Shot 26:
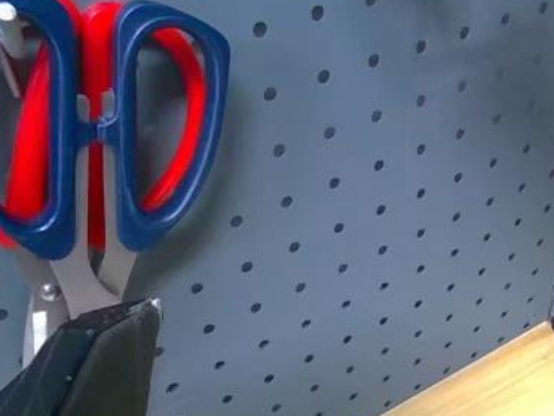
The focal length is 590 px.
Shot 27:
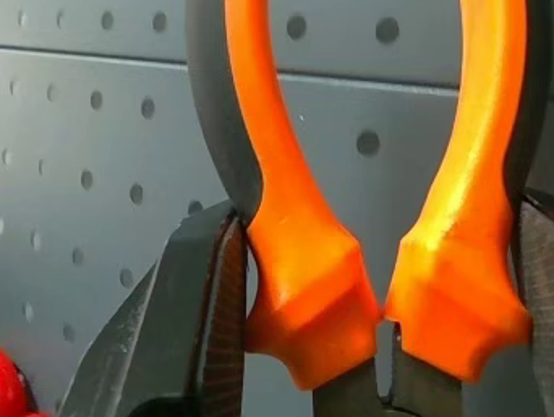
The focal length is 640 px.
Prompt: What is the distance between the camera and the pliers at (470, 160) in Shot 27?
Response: 8.7 cm

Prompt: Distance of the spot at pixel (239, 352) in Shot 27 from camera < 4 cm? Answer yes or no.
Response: no

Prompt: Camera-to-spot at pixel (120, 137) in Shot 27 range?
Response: 18.1 cm

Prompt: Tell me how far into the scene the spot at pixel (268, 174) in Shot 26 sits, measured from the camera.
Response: 23.6 cm

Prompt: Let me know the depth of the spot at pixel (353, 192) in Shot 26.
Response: 26.0 cm

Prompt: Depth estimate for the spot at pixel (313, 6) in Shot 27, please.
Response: 13.7 cm

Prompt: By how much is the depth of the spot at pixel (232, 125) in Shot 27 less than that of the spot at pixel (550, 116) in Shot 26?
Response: 21.3 cm

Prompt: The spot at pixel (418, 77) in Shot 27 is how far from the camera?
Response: 12.1 cm

